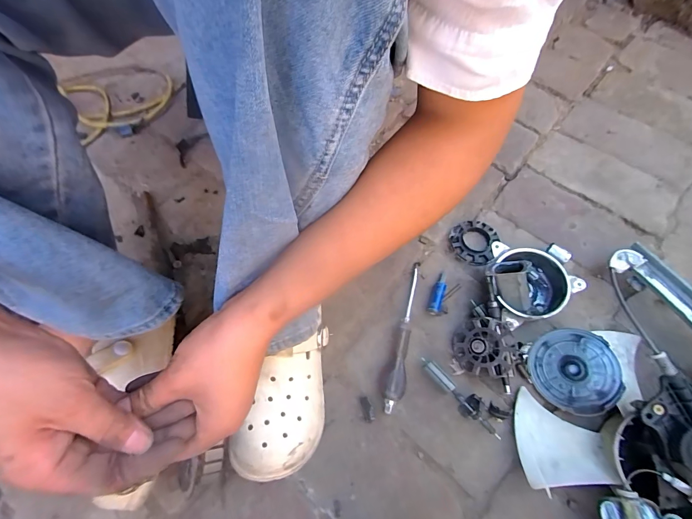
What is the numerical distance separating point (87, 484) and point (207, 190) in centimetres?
48.5

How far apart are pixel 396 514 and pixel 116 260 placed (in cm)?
39.8

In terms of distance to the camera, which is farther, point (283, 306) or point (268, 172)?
point (283, 306)

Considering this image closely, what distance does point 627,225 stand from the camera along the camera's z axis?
55.7 cm

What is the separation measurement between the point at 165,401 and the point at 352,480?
0.879 ft

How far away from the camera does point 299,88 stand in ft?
0.531

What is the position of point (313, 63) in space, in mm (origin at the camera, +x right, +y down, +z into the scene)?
(-14, -86, 149)

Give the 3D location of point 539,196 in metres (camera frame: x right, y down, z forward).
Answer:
(0.329, -0.107, 0.581)

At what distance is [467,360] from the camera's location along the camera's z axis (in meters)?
0.458

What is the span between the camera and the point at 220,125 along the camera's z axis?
0.203 m

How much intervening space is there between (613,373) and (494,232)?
243mm

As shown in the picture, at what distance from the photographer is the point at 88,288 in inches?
10.83

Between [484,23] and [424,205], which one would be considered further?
[424,205]

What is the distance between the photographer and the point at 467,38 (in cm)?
17.6

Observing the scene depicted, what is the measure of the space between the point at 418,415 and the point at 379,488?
0.093m

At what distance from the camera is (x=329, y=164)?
20.5 cm

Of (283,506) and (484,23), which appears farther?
(283,506)

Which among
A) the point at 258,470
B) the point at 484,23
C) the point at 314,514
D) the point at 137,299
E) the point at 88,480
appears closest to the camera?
the point at 484,23

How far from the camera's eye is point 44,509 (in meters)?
0.404

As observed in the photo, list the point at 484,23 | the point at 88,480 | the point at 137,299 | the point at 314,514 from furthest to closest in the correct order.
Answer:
the point at 314,514 > the point at 137,299 > the point at 88,480 > the point at 484,23

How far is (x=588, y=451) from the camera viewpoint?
1.296 feet

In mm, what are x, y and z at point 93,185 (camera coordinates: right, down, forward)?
(-222, -65, 301)

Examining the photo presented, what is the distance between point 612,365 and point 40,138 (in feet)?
1.942
